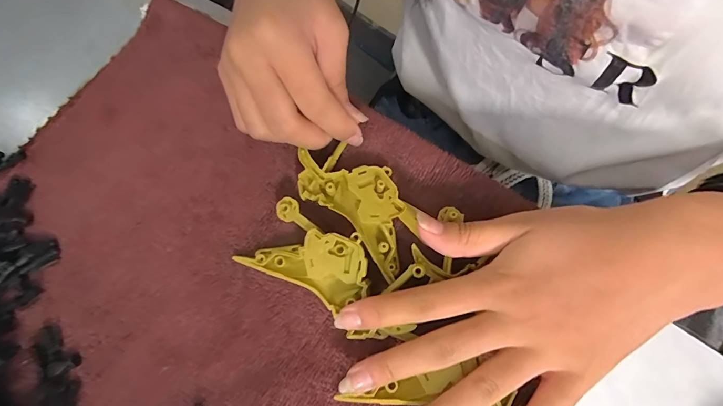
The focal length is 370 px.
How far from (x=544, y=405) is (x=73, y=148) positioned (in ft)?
1.03

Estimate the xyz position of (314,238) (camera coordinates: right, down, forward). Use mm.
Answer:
(-27, 20, 212)

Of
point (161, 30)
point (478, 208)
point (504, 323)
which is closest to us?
point (504, 323)

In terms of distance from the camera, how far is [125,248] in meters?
0.23

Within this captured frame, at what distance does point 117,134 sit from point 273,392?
0.19 metres

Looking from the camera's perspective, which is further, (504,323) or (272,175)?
(272,175)

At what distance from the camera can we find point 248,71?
0.19 meters

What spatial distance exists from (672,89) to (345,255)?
0.19m

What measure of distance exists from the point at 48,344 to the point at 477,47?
12.64 inches

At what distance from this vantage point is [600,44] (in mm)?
192

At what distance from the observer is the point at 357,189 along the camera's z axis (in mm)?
227

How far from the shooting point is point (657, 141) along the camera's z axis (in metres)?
0.22

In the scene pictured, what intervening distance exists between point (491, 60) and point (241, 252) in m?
0.21

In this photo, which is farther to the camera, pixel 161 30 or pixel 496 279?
pixel 161 30

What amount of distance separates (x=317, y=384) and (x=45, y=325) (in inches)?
6.40

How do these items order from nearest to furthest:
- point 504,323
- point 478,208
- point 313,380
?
point 504,323 < point 313,380 < point 478,208

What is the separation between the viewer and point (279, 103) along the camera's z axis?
0.633 feet

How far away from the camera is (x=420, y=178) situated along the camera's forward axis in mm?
236

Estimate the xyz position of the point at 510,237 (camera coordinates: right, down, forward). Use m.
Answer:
(0.076, 0.018, 0.192)

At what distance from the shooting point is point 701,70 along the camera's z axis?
0.17 metres

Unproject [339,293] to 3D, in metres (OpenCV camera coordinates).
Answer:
(-0.013, 0.052, 0.213)

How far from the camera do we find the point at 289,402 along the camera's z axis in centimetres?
19.8
